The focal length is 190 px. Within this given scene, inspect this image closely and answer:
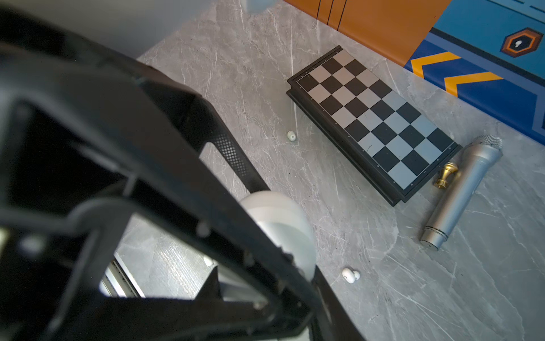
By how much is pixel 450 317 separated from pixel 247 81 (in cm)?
56.0

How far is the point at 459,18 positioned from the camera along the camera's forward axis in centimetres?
36.8

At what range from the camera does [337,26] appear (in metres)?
0.541

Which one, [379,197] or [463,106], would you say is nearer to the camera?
[379,197]

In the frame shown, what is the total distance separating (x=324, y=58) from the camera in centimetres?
43.7

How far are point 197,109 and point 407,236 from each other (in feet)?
1.306

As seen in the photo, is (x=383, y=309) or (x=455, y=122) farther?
(x=455, y=122)

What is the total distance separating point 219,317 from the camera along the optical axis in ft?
0.177

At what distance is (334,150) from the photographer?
398 millimetres

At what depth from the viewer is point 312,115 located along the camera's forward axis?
1.375 ft

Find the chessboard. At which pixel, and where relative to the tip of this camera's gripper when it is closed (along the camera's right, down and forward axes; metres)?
[371, 118], offset (0.209, -0.137, 0.283)

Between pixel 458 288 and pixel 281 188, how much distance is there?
1.055 ft

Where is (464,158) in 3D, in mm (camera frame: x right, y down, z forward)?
(370, -12, 356)

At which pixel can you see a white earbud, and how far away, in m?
(350, 274), 0.308 m

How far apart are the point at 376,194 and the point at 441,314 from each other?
0.188 meters

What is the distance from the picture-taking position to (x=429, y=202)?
35.4 centimetres

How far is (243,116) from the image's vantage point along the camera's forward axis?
17.26 inches

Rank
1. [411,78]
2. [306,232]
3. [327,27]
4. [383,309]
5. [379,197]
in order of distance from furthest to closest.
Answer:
[327,27] > [411,78] > [379,197] > [383,309] > [306,232]

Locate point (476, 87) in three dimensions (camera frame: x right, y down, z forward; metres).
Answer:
(0.463, -0.159, 0.420)
